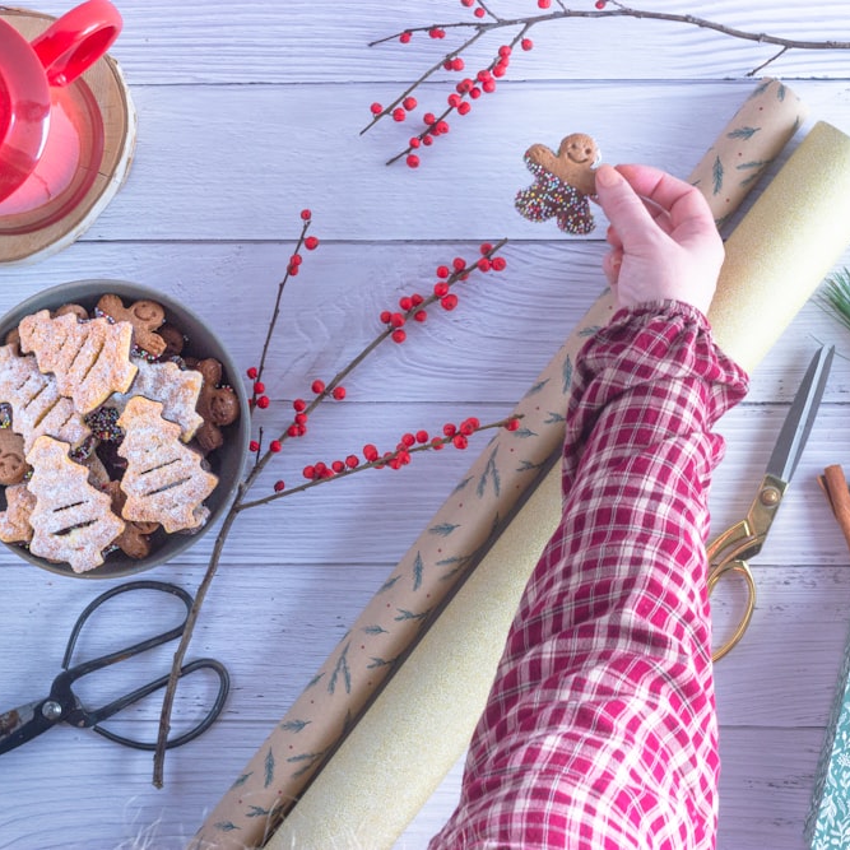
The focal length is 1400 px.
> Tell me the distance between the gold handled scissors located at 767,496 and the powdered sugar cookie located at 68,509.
Close to 0.440 m.
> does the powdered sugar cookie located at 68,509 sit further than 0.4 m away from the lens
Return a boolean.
True
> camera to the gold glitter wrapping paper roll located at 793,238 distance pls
Its depth is about 0.873 m.
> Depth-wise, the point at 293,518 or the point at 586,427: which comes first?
The point at 586,427.
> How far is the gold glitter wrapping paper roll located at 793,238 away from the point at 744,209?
Roughly 0.054 m.
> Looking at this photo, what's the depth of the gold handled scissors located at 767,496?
0.908 m, roughly.
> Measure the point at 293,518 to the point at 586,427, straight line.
The distance is about 0.232 m.
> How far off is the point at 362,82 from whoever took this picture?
It's 0.927 m away.
